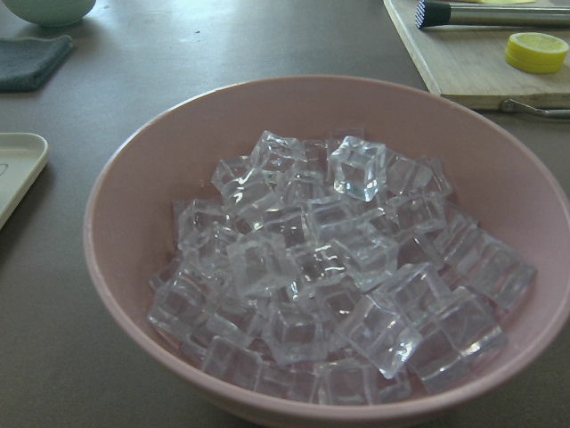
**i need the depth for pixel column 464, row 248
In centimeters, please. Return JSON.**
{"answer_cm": 20.3}

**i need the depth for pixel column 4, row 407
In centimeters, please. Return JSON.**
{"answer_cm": 20.7}

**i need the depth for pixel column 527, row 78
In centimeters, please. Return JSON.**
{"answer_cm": 42.4}

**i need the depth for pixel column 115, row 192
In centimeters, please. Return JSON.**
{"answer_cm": 19.0}

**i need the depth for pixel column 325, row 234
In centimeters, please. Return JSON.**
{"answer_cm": 20.8}

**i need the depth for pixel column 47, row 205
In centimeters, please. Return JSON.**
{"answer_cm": 31.5}

